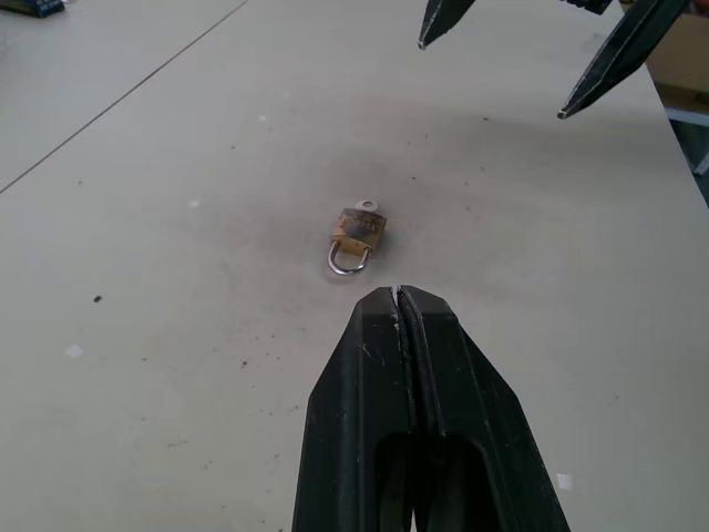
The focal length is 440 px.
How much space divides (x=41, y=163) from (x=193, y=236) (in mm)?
109

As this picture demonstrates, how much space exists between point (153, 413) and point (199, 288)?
0.06m

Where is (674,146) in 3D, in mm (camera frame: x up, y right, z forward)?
(85, 226, 305)

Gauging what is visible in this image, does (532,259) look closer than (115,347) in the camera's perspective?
No

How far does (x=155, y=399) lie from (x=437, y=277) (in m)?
0.13

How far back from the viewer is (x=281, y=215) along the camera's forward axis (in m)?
0.23

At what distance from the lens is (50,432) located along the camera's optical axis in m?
0.15

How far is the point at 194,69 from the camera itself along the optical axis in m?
0.33

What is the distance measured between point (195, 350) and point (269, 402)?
1.56 inches

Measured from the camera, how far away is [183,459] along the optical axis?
0.15 meters

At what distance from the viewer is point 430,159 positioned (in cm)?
27.6

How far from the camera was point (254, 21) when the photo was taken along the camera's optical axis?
0.39 meters

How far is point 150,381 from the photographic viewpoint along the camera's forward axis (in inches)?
6.68

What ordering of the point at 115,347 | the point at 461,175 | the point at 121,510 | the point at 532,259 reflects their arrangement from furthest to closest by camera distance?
the point at 461,175 → the point at 532,259 → the point at 115,347 → the point at 121,510

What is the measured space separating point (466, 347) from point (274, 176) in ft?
0.68

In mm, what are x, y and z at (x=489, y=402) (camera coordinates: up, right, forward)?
(-20, 20, 63)

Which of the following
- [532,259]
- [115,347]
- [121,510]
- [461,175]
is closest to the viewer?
[121,510]

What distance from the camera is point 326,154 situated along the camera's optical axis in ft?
0.90

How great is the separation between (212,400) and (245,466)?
0.03 meters

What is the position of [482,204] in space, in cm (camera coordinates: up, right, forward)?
(3.6, 7.3, 25.0)

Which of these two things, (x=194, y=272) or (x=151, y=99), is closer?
(x=194, y=272)

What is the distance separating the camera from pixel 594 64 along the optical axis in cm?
16.9
